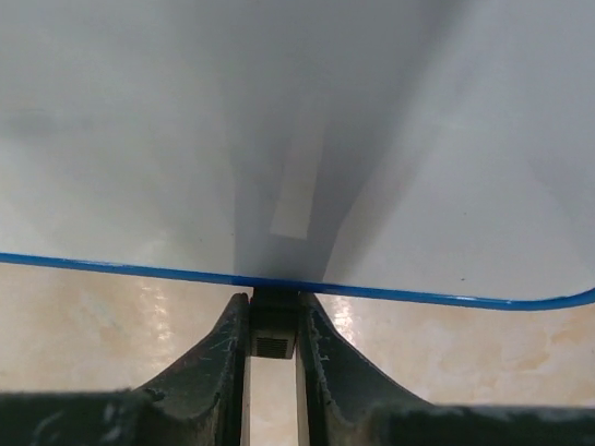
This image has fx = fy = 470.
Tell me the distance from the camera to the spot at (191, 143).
about 99 millimeters

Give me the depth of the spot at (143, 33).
about 80 millimeters

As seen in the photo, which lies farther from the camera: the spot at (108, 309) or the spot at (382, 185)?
the spot at (108, 309)

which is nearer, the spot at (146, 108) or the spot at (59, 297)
the spot at (146, 108)

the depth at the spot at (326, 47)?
about 80 millimeters

